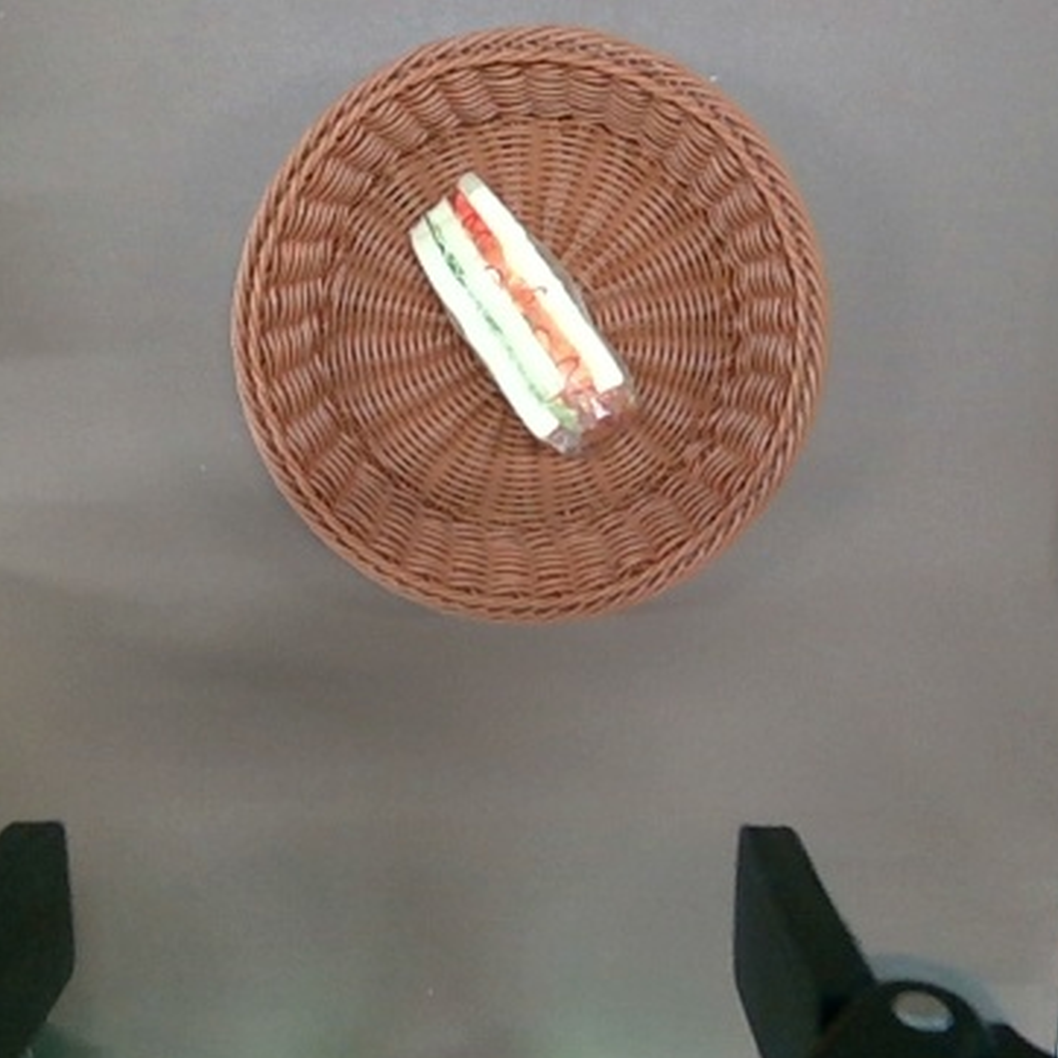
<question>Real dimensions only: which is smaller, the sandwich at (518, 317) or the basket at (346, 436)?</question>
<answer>the sandwich</answer>
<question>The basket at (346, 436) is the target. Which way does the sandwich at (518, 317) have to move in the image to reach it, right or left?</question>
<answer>left</answer>
